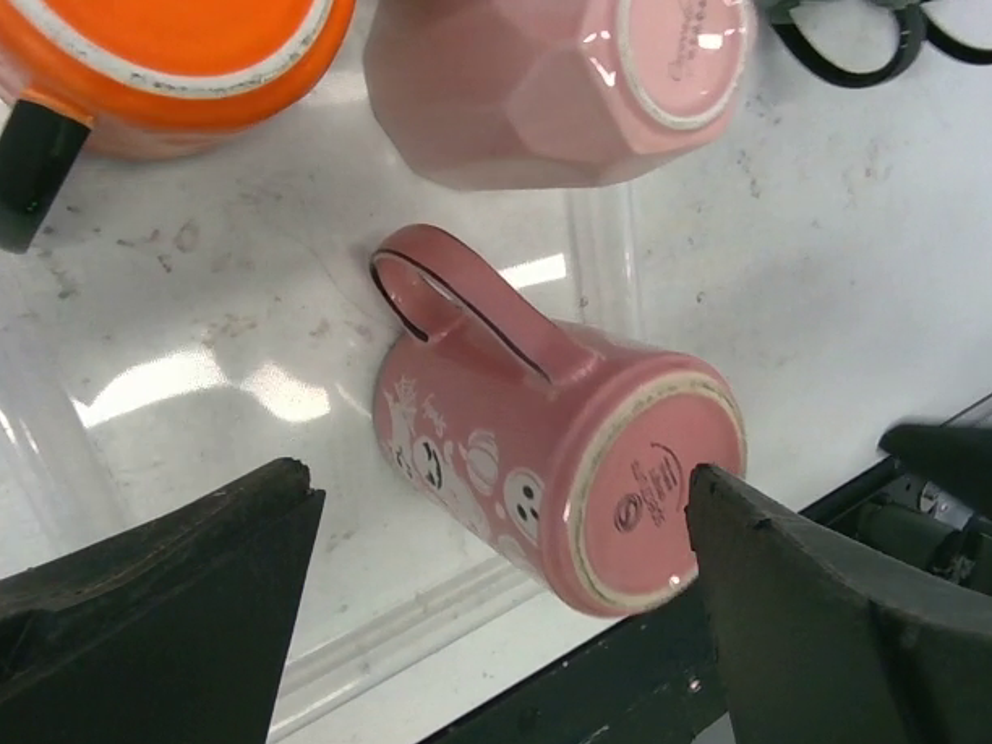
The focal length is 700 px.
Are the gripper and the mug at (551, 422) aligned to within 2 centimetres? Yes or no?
no
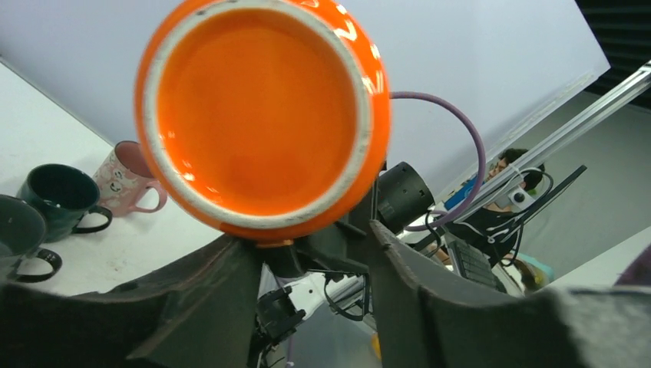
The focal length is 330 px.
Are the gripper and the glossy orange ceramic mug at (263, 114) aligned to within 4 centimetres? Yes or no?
no
